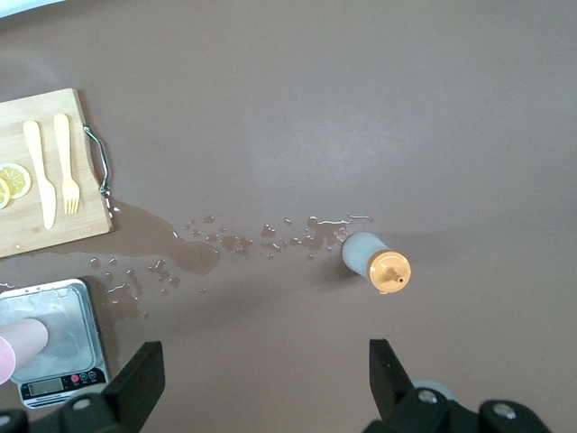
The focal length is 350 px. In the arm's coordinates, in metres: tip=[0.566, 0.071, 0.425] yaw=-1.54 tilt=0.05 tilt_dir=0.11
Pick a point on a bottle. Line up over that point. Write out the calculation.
Bottle: pixel (367, 256)
Spot straight below the gripper: (283, 236)
Error right in the image ≈ 0.118 m
Error up in the image ≈ -0.016 m
Image right, in the arm's axes = (cos(yaw), sin(yaw)) = (cos(-1.54), sin(-1.54)) = (0.031, -1.000)
Image up, in the arm's axes = (-sin(yaw), cos(yaw)) = (1.000, 0.031)
Move = error right × image right + error up × image up = 0.118 × (0.031, -1.000) + (-0.016) × (1.000, 0.031) = (-0.012, -0.118) m
New position = tip + move = (0.566, 0.071) + (-0.012, -0.118) = (0.554, -0.047) m
Distance to move = √((-0.012)² + (-0.118)²) = 0.119 m
Lined up to begin with (within 0.02 m)? 0.119 ≥ 0.02, so no
